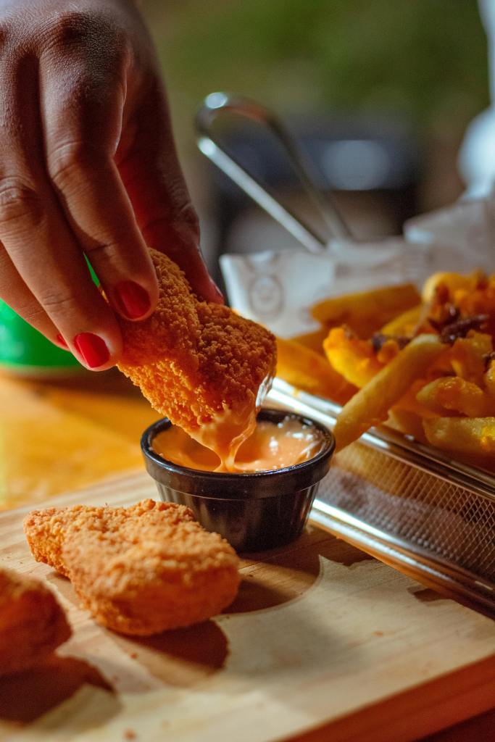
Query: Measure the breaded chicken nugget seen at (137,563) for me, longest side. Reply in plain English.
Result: The estimated length of the breaded chicken nugget seen at (137,563) is 0.061 m.
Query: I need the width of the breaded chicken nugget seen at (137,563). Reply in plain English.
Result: The true width of the breaded chicken nugget seen at (137,563) is 0.037 m.
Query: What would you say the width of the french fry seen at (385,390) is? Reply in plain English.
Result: The width of the french fry seen at (385,390) is 0.011 m.
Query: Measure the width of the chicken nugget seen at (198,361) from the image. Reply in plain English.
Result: The real width of the chicken nugget seen at (198,361) is roughly 0.040 m.
